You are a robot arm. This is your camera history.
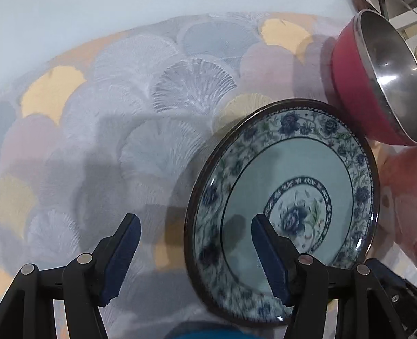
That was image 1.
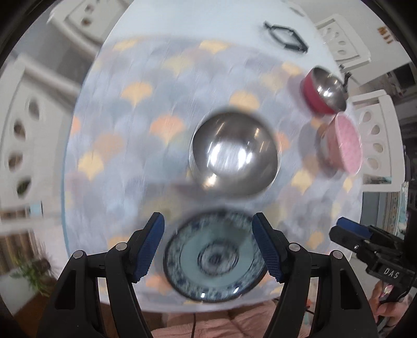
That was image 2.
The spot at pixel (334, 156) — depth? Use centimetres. 23.3 cm
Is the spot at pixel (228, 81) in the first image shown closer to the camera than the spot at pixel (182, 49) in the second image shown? yes
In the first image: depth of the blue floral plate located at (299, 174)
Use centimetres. 13.6 cm
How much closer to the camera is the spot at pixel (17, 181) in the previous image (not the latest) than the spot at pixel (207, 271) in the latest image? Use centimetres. 11.5 cm
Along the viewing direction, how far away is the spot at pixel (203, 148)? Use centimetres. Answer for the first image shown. 13.5 cm
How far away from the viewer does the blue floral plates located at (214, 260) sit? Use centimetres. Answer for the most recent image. 22.5 cm
